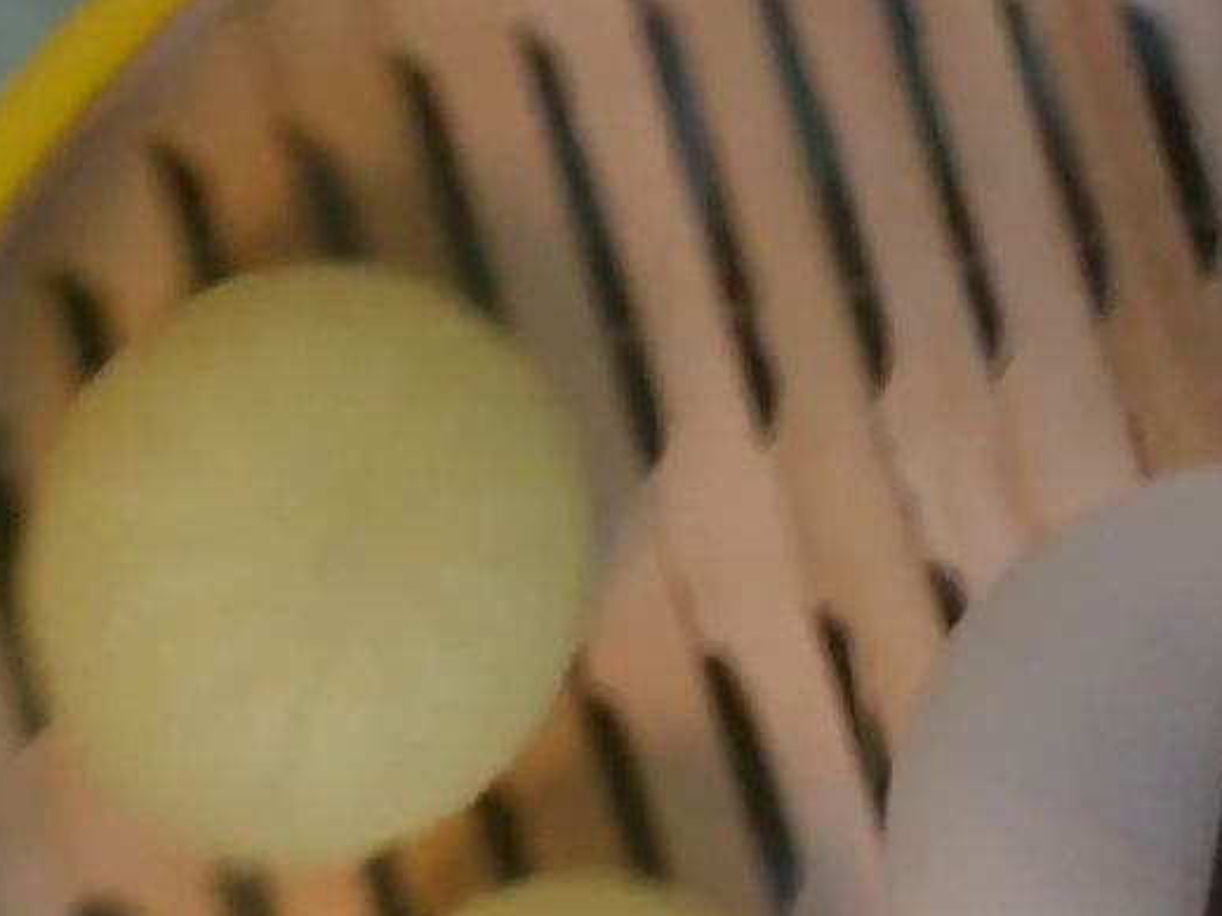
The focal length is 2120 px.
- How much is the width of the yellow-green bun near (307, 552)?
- roughly 56 millimetres
